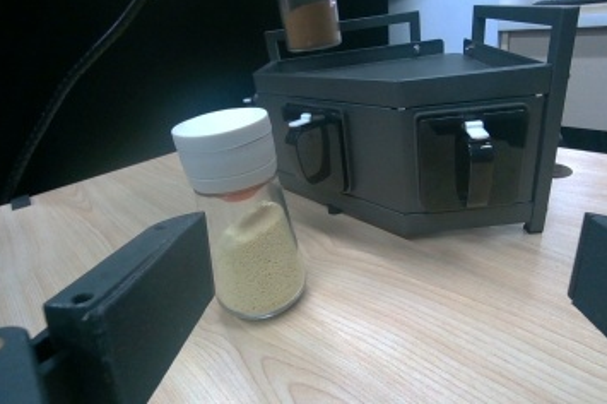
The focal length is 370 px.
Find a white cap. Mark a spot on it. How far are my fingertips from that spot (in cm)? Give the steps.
Where the fingertips would meet: at (385, 227), depth ≈ 11.2 cm
White cap: at (223, 139), depth ≈ 21.1 cm
Ahead = object depth − fingertip depth = 21.1 − 11.2 = 9.9 cm
Right of the fingertips ≈ -8.4 cm
Down from the fingertips ≈ -4.3 cm
Straight-line distance = √(ahead² + right² + down²) = √(9.9² + (-8.4)² + (-4.3)²) = 13.7 cm
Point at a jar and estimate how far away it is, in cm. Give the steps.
Position in the image: (318, 16)
Edges: (283, 23), (337, 16)
Size in the image = √((337 − 283)² + (23 − 16)²) = 54 px
Actual size ≈ 5.9 cm
Distance = focal length × actual size / size in the image = 370 × 5.9 / 54 = 40.4 cm
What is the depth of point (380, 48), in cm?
51.5
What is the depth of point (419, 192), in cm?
31.9
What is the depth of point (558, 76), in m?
0.274
